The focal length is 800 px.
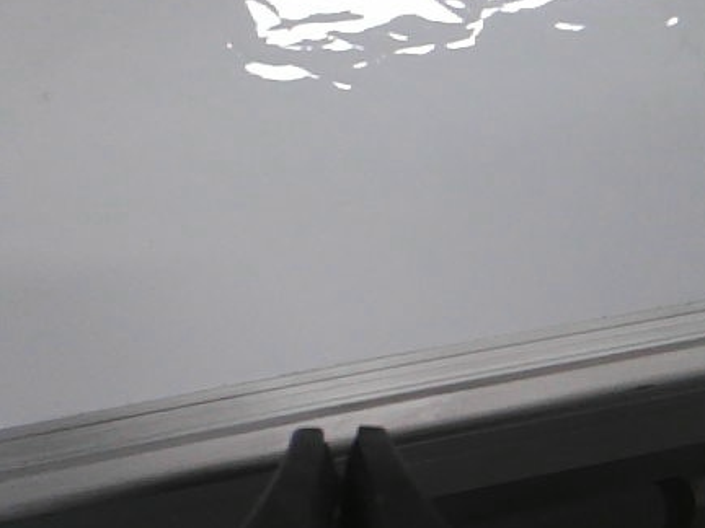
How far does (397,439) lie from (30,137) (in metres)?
0.114

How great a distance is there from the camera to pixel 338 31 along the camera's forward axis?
0.209 m

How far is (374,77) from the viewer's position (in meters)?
0.208

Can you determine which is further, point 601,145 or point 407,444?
point 601,145

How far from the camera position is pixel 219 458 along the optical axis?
17.4 cm

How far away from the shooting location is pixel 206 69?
0.204 metres

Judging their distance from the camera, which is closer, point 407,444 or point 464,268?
point 407,444

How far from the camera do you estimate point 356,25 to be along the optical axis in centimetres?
21.0

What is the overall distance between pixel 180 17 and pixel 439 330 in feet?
0.339

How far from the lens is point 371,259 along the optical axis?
0.201m

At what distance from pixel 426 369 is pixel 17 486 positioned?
0.092 m

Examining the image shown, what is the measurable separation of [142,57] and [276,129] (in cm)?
3.8

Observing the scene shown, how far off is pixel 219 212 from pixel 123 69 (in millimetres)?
44

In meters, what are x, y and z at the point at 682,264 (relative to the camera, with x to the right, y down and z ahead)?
(0.085, 0.000, 0.210)

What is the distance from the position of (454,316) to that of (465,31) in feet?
0.248

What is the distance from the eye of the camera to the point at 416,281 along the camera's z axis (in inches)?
7.94

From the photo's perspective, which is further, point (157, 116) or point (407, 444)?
point (157, 116)

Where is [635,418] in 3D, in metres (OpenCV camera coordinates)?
(0.069, 0.038, 0.199)

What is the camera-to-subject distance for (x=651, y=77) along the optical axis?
217mm

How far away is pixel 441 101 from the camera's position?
0.209 metres

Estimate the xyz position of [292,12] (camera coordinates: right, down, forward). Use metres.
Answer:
(-0.016, -0.066, 0.209)
